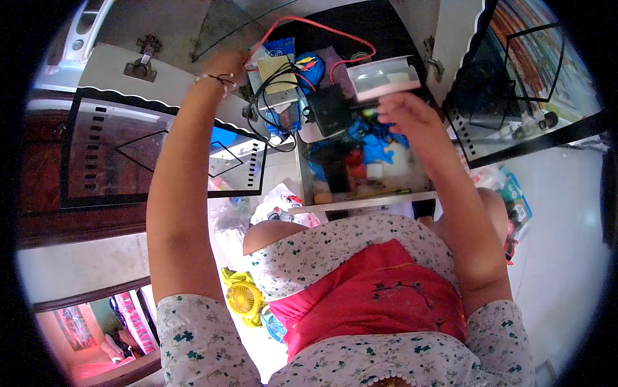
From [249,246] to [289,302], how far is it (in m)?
0.138

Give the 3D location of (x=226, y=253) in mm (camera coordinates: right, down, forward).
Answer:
(-409, 256, 832)

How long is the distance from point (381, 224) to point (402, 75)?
0.366 metres

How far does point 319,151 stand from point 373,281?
16.35 inches

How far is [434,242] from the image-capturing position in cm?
32.7

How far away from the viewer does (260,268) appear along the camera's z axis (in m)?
0.354

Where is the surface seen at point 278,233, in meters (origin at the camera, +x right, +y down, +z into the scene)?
(-0.072, 0.070, 0.386)

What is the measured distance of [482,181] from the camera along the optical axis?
0.505 metres

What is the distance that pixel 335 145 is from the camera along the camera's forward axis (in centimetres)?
57.5

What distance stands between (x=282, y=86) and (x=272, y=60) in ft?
0.294

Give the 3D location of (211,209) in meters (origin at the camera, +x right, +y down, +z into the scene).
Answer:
(-0.502, 0.054, 0.868)

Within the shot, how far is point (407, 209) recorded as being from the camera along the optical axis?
0.654 metres

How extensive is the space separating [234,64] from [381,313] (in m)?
0.605

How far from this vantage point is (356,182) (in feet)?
1.988

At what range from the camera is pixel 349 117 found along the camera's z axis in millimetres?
454

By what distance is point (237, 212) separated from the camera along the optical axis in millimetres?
820

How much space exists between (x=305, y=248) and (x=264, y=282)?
108mm

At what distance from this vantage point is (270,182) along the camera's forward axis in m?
0.880
